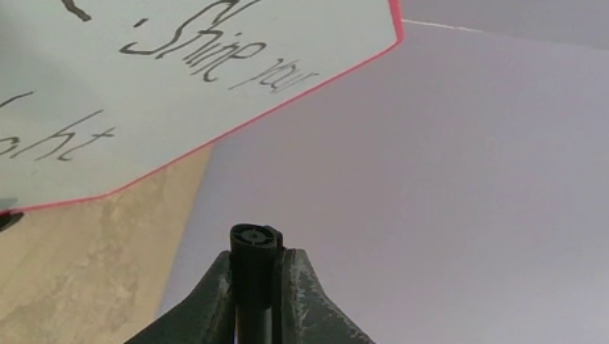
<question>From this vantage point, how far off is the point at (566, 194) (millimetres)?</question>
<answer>About 782 millimetres from the camera.</answer>
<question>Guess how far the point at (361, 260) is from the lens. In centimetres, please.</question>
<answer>I'd estimate 78.8 centimetres.</answer>
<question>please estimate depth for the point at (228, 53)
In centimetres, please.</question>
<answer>It's 27.7 centimetres away.</answer>
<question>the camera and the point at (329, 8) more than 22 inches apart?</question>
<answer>no</answer>
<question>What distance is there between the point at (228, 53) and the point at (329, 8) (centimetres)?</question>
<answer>roughly 5.6 centimetres</answer>
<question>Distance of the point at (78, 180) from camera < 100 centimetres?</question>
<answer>yes</answer>
